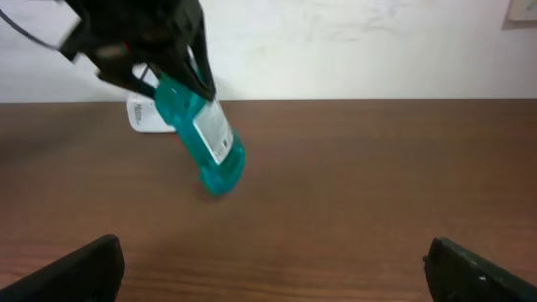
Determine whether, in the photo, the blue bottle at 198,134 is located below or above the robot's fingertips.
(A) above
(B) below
A
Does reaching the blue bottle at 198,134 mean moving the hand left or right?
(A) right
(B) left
B
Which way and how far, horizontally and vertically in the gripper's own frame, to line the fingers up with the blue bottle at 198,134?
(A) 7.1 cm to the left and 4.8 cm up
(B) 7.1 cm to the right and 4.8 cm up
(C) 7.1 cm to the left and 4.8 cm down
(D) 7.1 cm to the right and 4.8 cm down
C
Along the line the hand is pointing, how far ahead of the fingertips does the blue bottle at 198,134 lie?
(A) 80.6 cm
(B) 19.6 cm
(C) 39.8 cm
B
